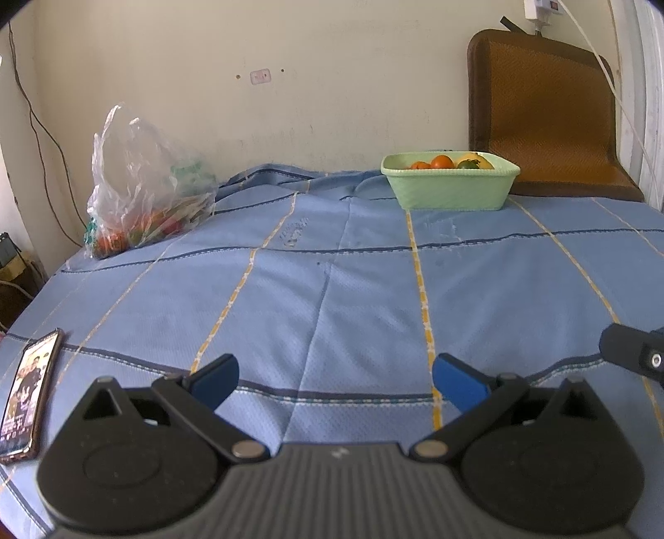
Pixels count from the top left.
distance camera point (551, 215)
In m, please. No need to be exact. About 0.31 m.
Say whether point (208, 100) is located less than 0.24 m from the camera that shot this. No.
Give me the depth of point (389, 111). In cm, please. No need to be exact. About 45 cm.
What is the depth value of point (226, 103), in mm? About 438 mm.
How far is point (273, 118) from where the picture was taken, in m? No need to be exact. About 0.46 m.
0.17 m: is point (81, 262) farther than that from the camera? Yes.
